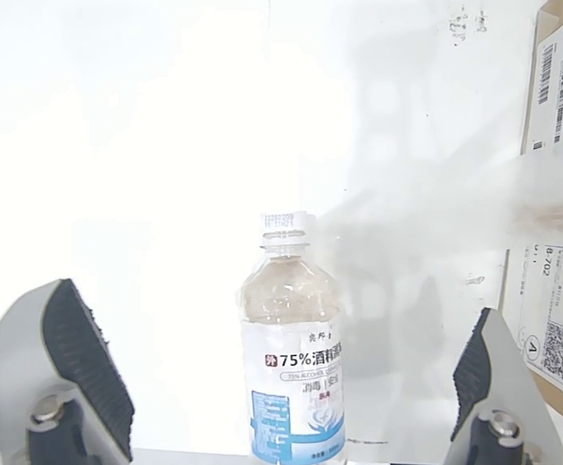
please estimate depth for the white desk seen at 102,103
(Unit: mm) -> 279 millimetres
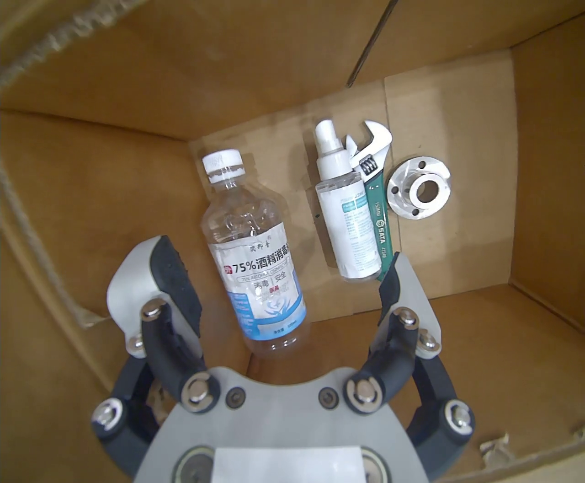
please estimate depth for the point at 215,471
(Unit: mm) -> 44 millimetres
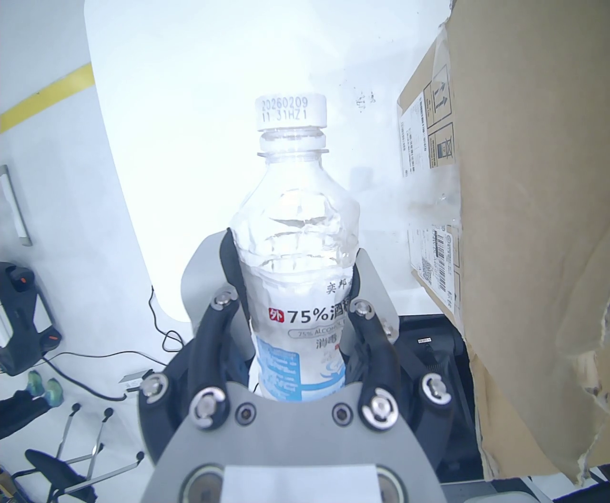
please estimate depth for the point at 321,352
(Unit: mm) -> 119 millimetres
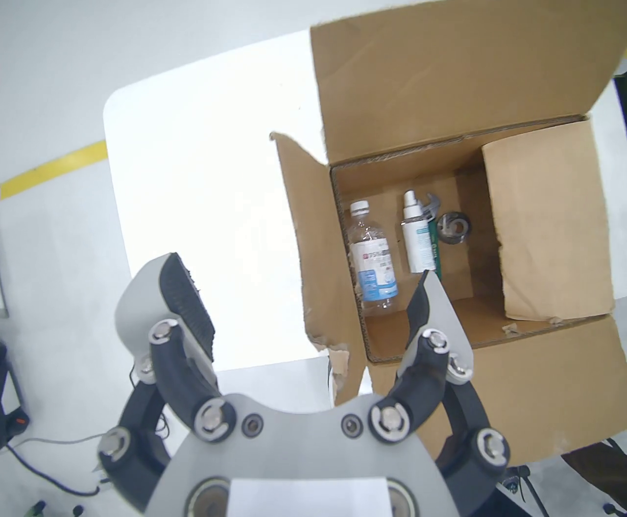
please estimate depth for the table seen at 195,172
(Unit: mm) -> 432 millimetres
